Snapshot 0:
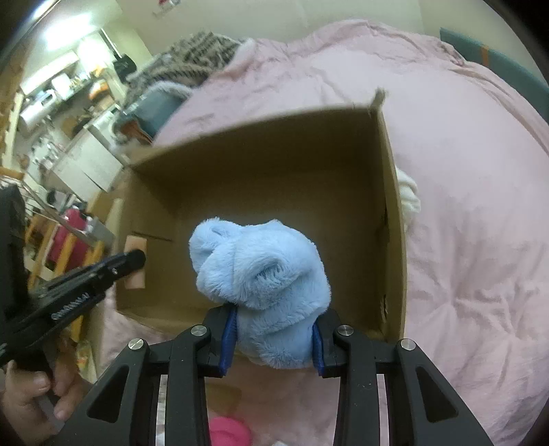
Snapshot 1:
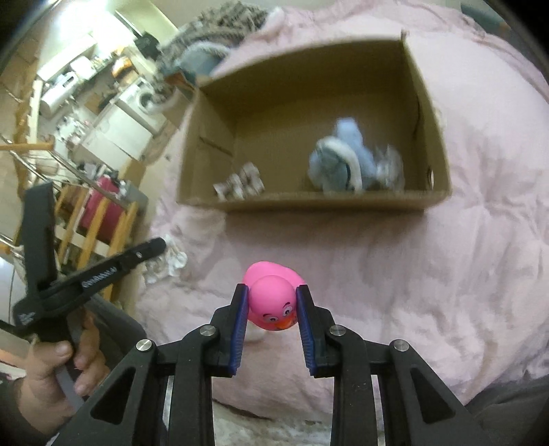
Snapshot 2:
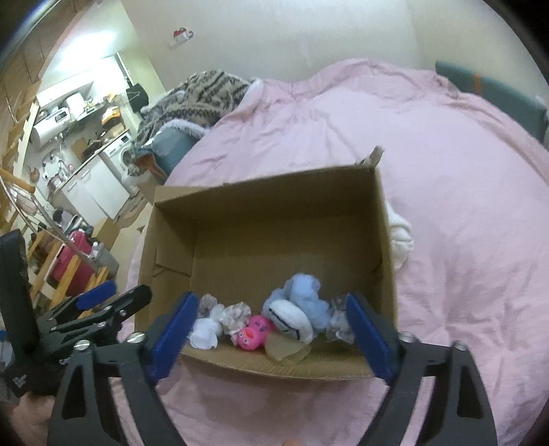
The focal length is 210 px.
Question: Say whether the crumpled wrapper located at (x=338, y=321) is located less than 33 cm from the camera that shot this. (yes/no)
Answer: Yes.

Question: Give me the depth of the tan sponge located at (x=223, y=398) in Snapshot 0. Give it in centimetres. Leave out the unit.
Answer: 17

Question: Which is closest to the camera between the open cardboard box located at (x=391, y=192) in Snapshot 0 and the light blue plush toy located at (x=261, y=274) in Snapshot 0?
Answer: light blue plush toy

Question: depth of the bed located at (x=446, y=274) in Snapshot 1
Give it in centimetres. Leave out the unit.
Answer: 14

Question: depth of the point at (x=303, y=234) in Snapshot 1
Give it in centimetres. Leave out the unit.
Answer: 24

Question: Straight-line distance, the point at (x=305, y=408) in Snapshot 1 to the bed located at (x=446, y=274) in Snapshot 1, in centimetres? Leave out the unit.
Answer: 18

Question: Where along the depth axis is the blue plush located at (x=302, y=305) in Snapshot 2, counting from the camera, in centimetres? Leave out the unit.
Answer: 19

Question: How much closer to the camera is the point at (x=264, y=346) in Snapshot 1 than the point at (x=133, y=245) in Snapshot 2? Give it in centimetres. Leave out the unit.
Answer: 133

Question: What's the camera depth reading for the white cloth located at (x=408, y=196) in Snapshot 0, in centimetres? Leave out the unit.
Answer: 20

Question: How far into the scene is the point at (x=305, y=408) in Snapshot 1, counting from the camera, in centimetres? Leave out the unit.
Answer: 14

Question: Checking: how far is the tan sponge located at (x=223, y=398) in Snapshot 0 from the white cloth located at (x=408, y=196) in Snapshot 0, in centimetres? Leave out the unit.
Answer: 31

